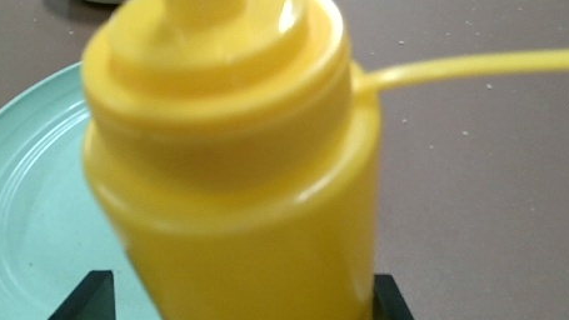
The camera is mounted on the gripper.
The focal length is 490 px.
Could you estimate how far the yellow squeeze bottle @ (230, 148) is from the fingertips of the gripper? approx. 121mm
Determine if the end effector, advanced 88mm along its pointing direction, would still be short of the mint-green plate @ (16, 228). no
Horizontally speaking, is the mint-green plate right of the tool tip? no
